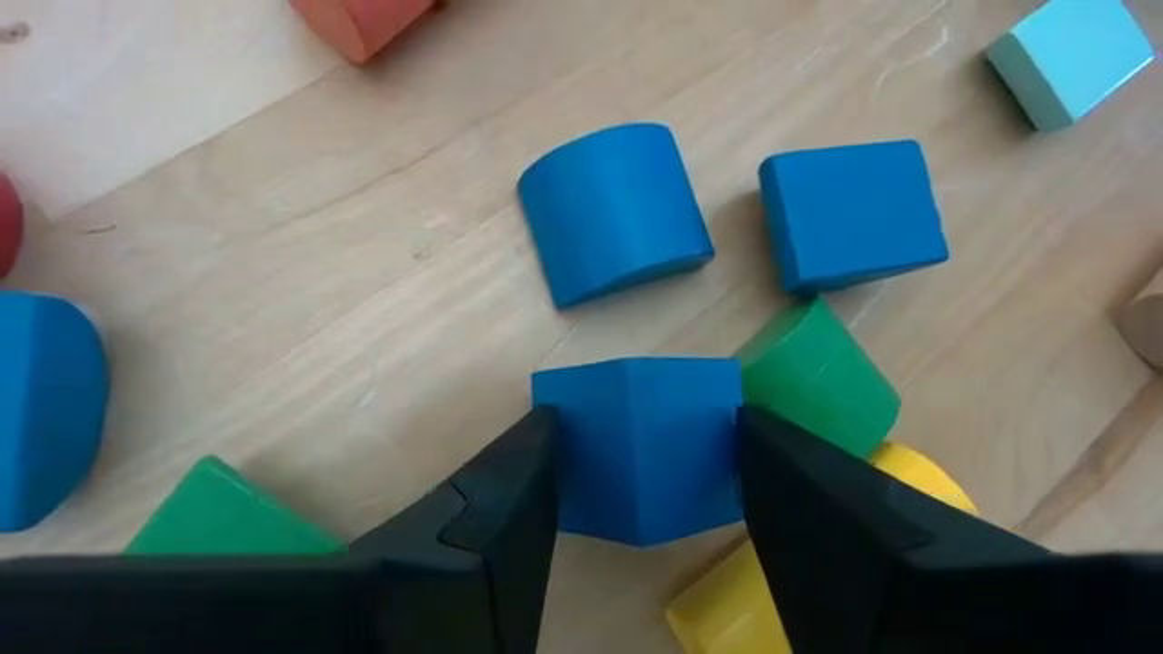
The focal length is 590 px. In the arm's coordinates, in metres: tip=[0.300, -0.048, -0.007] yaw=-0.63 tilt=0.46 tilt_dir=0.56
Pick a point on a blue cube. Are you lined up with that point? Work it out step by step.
Blue cube: pixel (635, 445)
Spot straight below the gripper: (640, 435)
Gap right in the image ~ -0.005 m
Gap up in the image ~ 0.000 m
Image right, in the arm's axes = (cos(yaw), sin(yaw)) = (cos(-0.63), sin(-0.63)) = (0.808, -0.589)
Image up, in the arm's axes = (-sin(yaw), cos(yaw)) = (0.589, 0.808)
Move = gap right * image right + gap up * image up = -0.005 * (0.808, -0.589) + 0.000 * (0.589, 0.808) = (-0.004, 0.003) m
Target = tip + move = (0.300, -0.048) + (-0.004, 0.003) = (0.296, -0.045) m
Distance to move = sqrt((-0.004)**2 + 0.003**2) = 0.005 m
Lined up (within 0.02 m)? 0.005 < 0.02, so yes
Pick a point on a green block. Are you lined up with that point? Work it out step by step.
Green block: pixel (822, 378)
Spot straight below the gripper: (640, 435)
Gap right in the image ~ 0.037 m
Gap up in the image ~ 0.010 m
Image right, in the arm's axes = (cos(yaw), sin(yaw)) = (cos(-0.63), sin(-0.63)) = (0.808, -0.589)
Image up, in the arm's axes = (-sin(yaw), cos(yaw)) = (0.589, 0.808)
Move = gap right * image right + gap up * image up = 0.037 * (0.808, -0.589) + 0.010 * (0.589, 0.808) = (0.036, -0.014) m
Target = tip + move = (0.300, -0.048) + (0.036, -0.014) = (0.336, -0.062) m
Distance to move = sqrt(0.036**2 + (-0.014)**2) = 0.039 m
Lined up (within 0.02 m)? 0.039 >= 0.02, so no
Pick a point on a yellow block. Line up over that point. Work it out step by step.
Yellow block: pixel (729, 609)
Spot straight below the gripper: (640, 435)
Gap right in the image ~ 0.018 m
Gap up in the image ~ -0.033 m
Image right, in the arm's axes = (cos(yaw), sin(yaw)) = (cos(-0.63), sin(-0.63)) = (0.808, -0.589)
Image up, in the arm's axes = (-sin(yaw), cos(yaw)) = (0.589, 0.808)
Move = gap right * image right + gap up * image up = 0.018 * (0.808, -0.589) + (-0.033) * (0.589, 0.808) = (-0.005, -0.037) m
Target = tip + move = (0.300, -0.048) + (-0.005, -0.037) = (0.295, -0.085) m
Distance to move = sqrt((-0.005)**2 + (-0.037)**2) = 0.037 m
Lined up to begin with (within 0.02 m)? 0.037 >= 0.02, so no
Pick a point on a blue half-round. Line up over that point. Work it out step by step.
Blue half-round: pixel (615, 208)
Spot straight below the gripper: (640, 435)
Gap right in the image ~ -0.005 m
Gap up in the image ~ 0.042 m
Image right, in the arm's axes = (cos(yaw), sin(yaw)) = (cos(-0.63), sin(-0.63)) = (0.808, -0.589)
Image up, in the arm's axes = (-sin(yaw), cos(yaw)) = (0.589, 0.808)
Move = gap right * image right + gap up * image up = -0.005 * (0.808, -0.589) + 0.042 * (0.589, 0.808) = (0.021, 0.037) m
Target = tip + move = (0.300, -0.048) + (0.021, 0.037) = (0.321, -0.011) m
Distance to move = sqrt(0.021**2 + 0.037**2) = 0.043 m
Lined up to begin with (within 0.02 m)? 0.043 >= 0.02, so no
